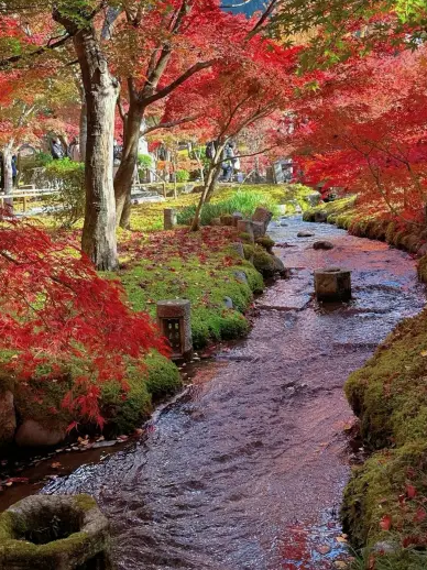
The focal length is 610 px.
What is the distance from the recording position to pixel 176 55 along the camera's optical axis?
1498 centimetres

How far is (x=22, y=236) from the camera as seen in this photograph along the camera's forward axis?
5.60 meters

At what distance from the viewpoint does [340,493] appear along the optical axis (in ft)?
17.6

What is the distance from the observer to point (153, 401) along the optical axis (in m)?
7.49

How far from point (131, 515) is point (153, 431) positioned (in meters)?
1.52

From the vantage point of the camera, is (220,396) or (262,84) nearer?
(220,396)

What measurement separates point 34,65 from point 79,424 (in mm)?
6068

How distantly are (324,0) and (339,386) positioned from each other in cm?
495

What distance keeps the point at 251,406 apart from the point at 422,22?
4624 millimetres

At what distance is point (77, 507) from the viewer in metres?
4.26

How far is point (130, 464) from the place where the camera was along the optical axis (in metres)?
6.05

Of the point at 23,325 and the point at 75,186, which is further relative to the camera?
the point at 75,186

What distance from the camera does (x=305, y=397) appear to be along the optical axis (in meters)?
7.57

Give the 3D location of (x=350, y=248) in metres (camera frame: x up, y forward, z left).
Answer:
(1.10, 18.05, -4.03)

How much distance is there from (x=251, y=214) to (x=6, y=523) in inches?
692

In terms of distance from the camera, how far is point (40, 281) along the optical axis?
18.6ft

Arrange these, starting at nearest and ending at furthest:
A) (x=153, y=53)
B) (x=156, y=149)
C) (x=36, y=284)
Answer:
(x=36, y=284) → (x=153, y=53) → (x=156, y=149)

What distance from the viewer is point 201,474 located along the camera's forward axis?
586 cm

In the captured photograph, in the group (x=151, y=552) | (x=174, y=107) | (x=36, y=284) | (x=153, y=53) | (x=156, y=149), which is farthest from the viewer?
(x=156, y=149)

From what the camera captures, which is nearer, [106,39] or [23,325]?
[23,325]

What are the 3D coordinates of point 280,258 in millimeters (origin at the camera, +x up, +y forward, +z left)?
(770, 17095, -1854)

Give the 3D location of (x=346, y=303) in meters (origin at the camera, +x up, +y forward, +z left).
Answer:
(-0.33, 11.99, -2.57)

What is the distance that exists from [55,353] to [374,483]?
12.6 ft
